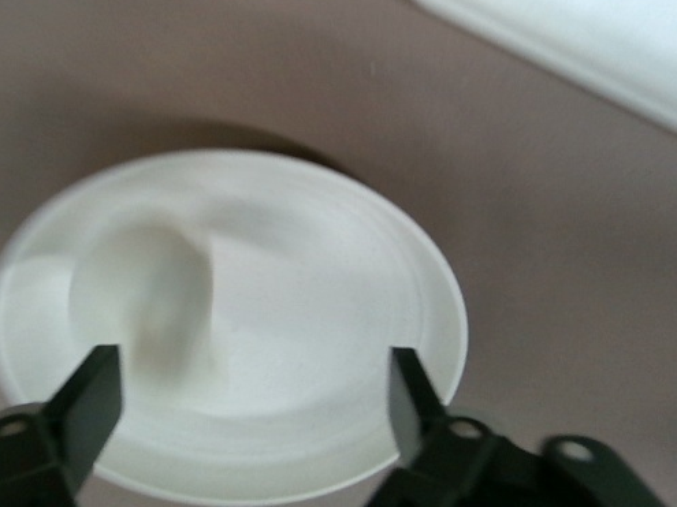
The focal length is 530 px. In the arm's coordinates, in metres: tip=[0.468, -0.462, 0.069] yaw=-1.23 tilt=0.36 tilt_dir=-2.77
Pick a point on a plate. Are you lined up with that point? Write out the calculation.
Plate: pixel (323, 302)
Where the gripper would land: (260, 267)
Gap right in the image: about 0.026 m
Gap up in the image: about -0.019 m
Image right, in the arm's axes = (cos(yaw), sin(yaw)) = (cos(-1.23), sin(-1.23)) = (0.334, -0.942)
Image up, in the arm's axes = (-sin(yaw), cos(yaw)) = (0.942, 0.334)
Move = gap right * image right + gap up * image up = 0.026 * (0.334, -0.942) + (-0.019) * (0.942, 0.334) = (-0.009, -0.031) m
New position = tip + move = (0.468, -0.462) + (-0.009, -0.031) = (0.459, -0.493) m
Length of the move = sqrt((-0.009)^2 + (-0.031)^2) = 0.032 m
Lined up (within 0.02 m)? 0.032 >= 0.02, so no
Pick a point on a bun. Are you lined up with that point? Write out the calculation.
Bun: pixel (144, 302)
Where the gripper would land: (260, 267)
Gap right in the image: about -0.052 m
Gap up in the image: about -0.018 m
Image right, in the arm's axes = (cos(yaw), sin(yaw)) = (cos(-1.23), sin(-1.23)) = (0.334, -0.942)
Image up, in the arm's axes = (-sin(yaw), cos(yaw)) = (0.942, 0.334)
Move = gap right * image right + gap up * image up = -0.052 * (0.334, -0.942) + (-0.018) * (0.942, 0.334) = (-0.034, 0.043) m
New position = tip + move = (0.468, -0.462) + (-0.034, 0.043) = (0.434, -0.419) m
Length of the move = sqrt((-0.034)^2 + 0.043^2) = 0.055 m
Lined up (within 0.02 m)? 0.055 >= 0.02, so no
